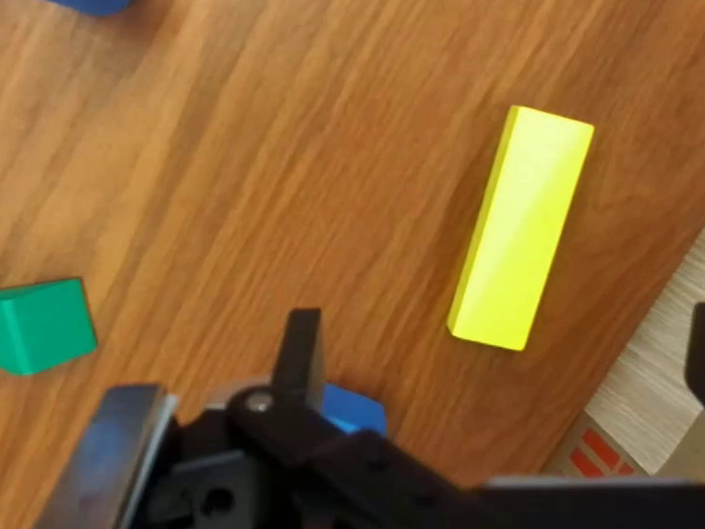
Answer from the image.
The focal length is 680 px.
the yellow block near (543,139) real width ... 3.2 centimetres.
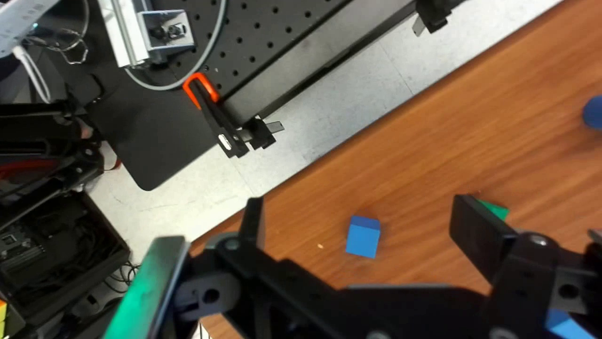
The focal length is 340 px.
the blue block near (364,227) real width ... 2.9 centimetres.
